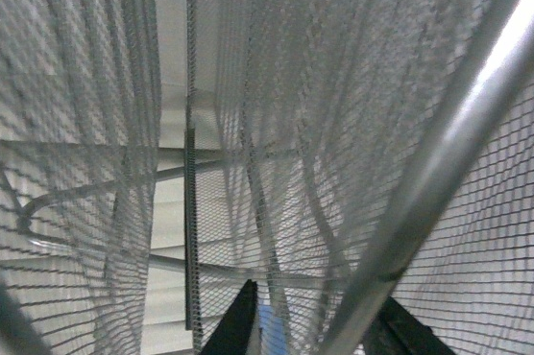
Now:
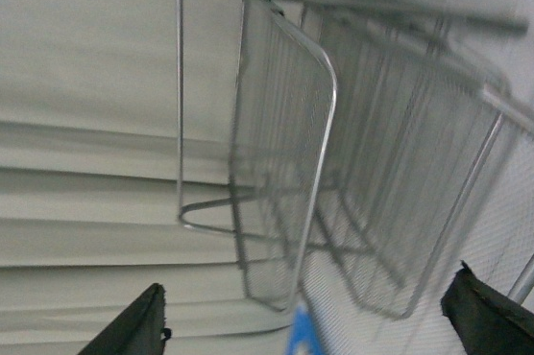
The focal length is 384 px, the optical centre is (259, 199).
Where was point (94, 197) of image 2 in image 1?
out of view
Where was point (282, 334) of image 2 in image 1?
hidden
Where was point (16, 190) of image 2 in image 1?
out of view
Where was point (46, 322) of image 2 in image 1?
out of view
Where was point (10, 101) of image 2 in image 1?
out of view
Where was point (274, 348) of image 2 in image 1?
hidden
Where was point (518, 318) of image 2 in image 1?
on the gripper
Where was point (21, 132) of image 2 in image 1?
out of view
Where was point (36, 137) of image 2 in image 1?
out of view
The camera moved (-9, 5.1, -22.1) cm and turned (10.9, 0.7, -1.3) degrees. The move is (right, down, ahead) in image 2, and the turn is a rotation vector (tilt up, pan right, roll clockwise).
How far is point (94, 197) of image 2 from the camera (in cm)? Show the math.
Match in image 1: out of view, so can't triangulate
Depth by eye ≈ 58.9 cm
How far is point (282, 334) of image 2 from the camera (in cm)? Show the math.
Match in image 1: hidden, so can't triangulate
Depth by eye ≈ 90.5 cm
